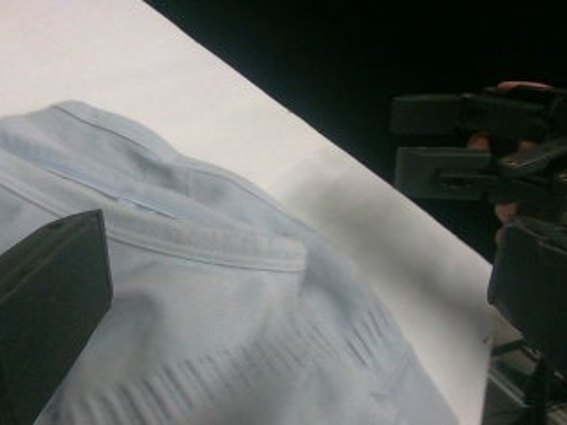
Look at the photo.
How far away from the viewer does the spot at pixel [399, 241] sit (mm)? Return JSON. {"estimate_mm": 329}
What margin of depth does the spot at pixel [479, 324] have over the spot at pixel [4, 271] (mm)? Return JSON. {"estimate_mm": 245}
Find the distance between the spot at pixel [394, 108] and the camera. Report lengths in mm. Return JSON. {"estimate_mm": 270}
